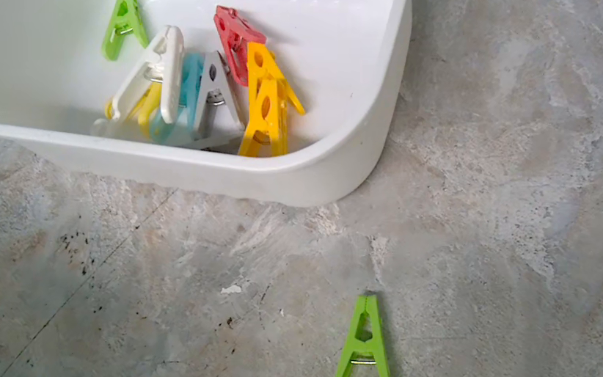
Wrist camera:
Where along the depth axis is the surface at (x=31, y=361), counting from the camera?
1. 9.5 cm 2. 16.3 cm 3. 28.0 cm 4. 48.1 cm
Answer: 3
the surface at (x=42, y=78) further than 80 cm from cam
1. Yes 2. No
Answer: 2
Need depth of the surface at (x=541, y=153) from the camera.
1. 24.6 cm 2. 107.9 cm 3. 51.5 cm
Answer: 1
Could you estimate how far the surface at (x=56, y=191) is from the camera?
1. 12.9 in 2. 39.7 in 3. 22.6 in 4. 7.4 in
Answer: 1
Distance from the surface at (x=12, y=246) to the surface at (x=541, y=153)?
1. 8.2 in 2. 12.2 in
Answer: 2
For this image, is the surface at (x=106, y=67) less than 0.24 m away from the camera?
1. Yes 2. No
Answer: 2
